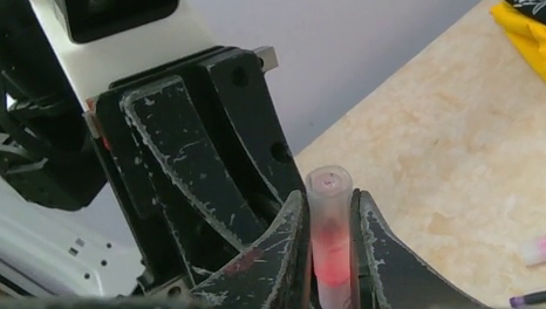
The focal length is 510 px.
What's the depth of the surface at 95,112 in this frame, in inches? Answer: The surface at 95,112 is at a depth of 7.3 inches.
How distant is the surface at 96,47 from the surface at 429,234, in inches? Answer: The distance of the surface at 429,234 from the surface at 96,47 is about 16.8 inches.
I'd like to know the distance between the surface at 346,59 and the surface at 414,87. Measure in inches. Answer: The segment joining the surface at 346,59 and the surface at 414,87 has a length of 5.5 inches.
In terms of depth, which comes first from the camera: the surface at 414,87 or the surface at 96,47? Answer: The nearer to the camera, of the surface at 414,87 and the surface at 96,47, is the surface at 96,47.
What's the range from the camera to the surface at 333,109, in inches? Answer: The camera sees the surface at 333,109 at a depth of 34.1 inches.
